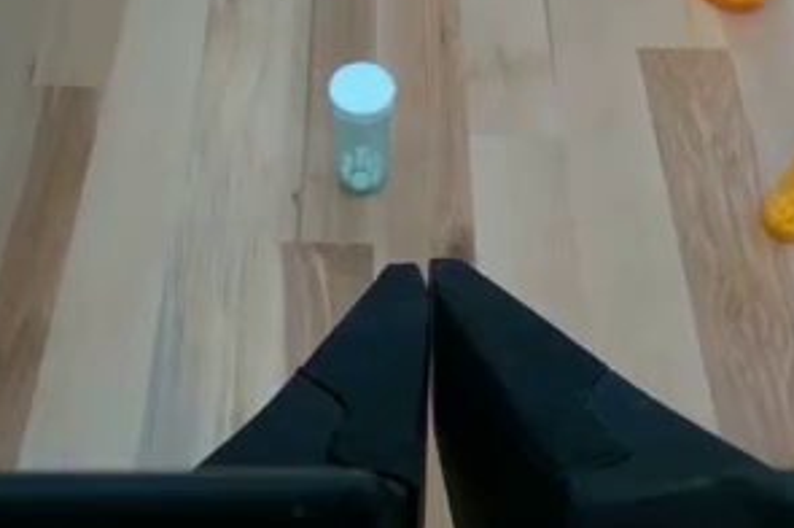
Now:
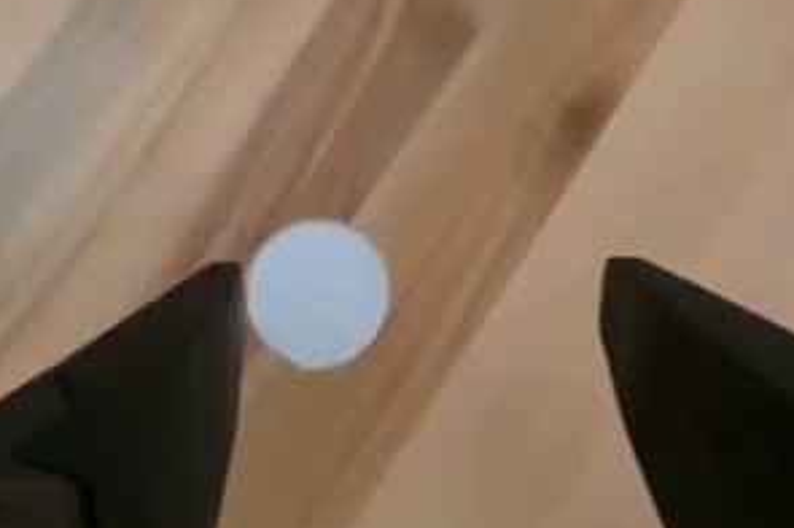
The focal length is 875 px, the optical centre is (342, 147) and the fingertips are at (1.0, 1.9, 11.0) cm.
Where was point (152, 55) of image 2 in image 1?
[207, 370]
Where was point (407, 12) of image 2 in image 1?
[328, 261]
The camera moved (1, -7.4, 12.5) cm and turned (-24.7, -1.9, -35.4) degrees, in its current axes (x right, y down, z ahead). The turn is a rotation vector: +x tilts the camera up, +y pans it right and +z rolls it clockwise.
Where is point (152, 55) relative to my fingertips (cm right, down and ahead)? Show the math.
Same point in image 1: (207, 370)
Lens distortion: small
Without the rotation = (207, 370) rotated by (24.7, 1.9, 35.4) degrees = (245, -101)
Shift in y = -101 - 55 = -156 px
Pixels from centre = -101 - 147 = -248 px
Depth = (focal length * move down - pixels from centre * move ahead) / shift = (875 * (-7.4) - (-248) * 12.5) / (-156) = (-6475 - (-3100)) / (-156) = -3375 / (-156) = 21.6 cm
Right of the camera = (x - centre x) * depth / focal length = (152 - 342) * 21.6 / 875 = -4.7 cm
Down from the camera = (y - centre y) * depth / focal length = (55 - 147) * 21.6 / 875 = -2.3 cm
From the fingertips = (right, down, depth) - fingertips = (-4.7, -2.3, 21.6) - (1.0, 1.9, 11.0) = (-5.7, -4.2, 10.6) cm
Would closing now pinch that exact spot? no
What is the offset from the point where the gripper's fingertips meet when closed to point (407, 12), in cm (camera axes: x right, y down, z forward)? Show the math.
Same point in image 1: (328, 261)
Lens distortion: small
Without the rotation = (328, 261) rotated by (24.7, 1.9, 35.4) degrees = (407, -122)
Shift in y = -122 - 12 = -134 px
Pixels from centre = -122 - 147 = -269 px
Depth = (focal length * move down - pixels from centre * move ahead) / shift = (875 * (-7.4) - (-269) * 12.5) / (-134) = (-6475 - (-3362.5)) / (-134) = -3112.5 / (-134) = 23.2 cm
Right of the camera = (x - centre x) * depth / focal length = (407 - 342) * 23.2 / 875 = 1.7 cm
Down from the camera = (y - centre y) * depth / focal length = (12 - 147) * 23.2 / 875 = -3.6 cm
From the fingertips = (right, down, depth) - fingertips = (1.7, -3.6, 23.2) - (1.0, 1.9, 11.0) = (0.7, -5.5, 12.2) cm
Would closing now pinch that exact spot? no
